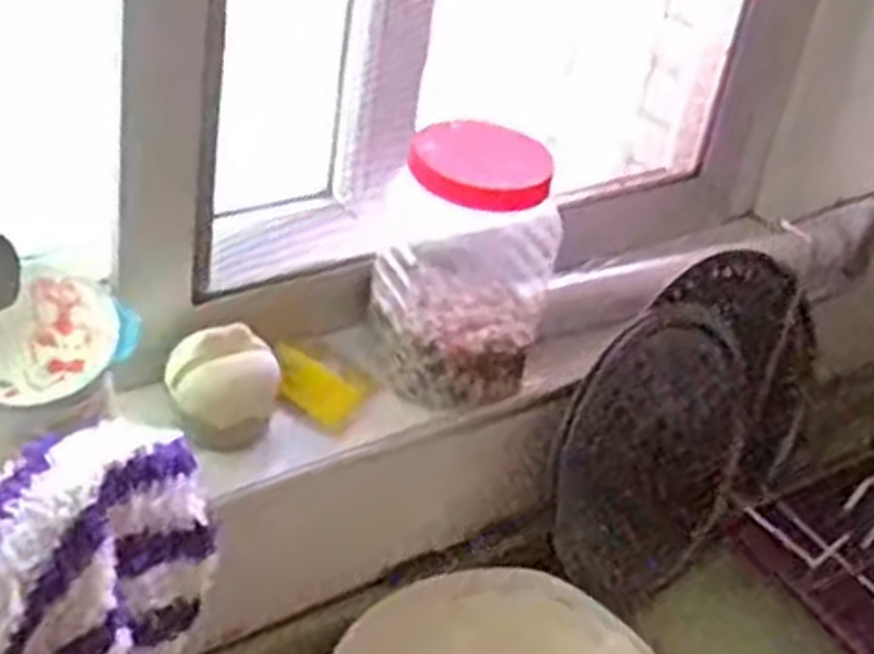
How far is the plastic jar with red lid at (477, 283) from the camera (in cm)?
75.8
